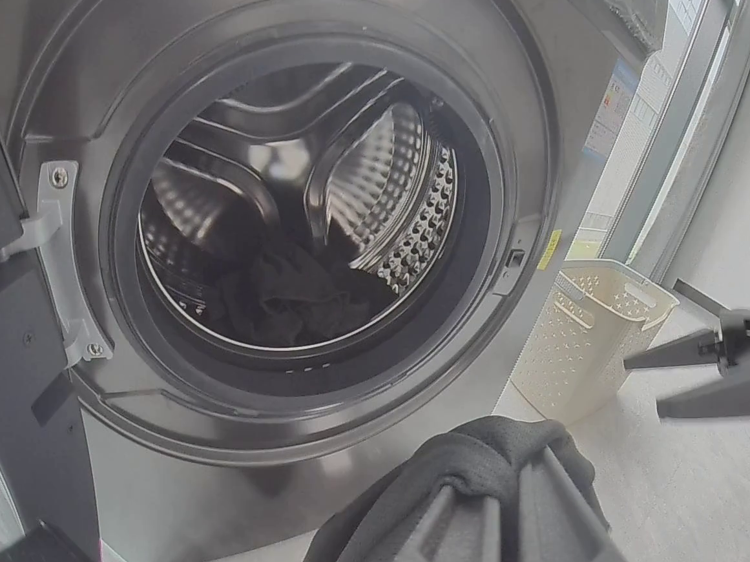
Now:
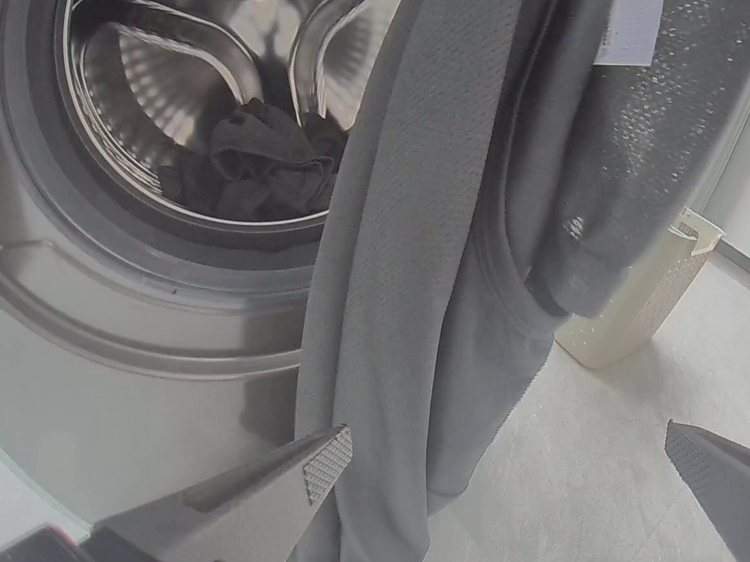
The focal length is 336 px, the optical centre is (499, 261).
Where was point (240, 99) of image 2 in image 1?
[263, 217]
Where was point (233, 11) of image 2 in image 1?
[254, 151]
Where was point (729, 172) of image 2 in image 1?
[696, 224]
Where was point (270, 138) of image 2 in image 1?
[302, 283]
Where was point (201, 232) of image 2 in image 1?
[260, 361]
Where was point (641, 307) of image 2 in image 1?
[600, 375]
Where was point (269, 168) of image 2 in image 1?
[302, 305]
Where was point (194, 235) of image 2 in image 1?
[256, 365]
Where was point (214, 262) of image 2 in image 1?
[279, 390]
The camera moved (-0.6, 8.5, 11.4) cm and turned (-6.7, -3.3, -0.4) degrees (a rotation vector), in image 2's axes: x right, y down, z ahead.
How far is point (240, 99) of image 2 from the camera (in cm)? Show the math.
Same point in image 1: (263, 217)
Lens distortion: too large to triangulate
Estimated depth: about 31.7 cm
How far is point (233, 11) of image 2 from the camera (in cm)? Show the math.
Same point in image 1: (254, 151)
Lens distortion: too large to triangulate
Estimated depth: about 25.3 cm
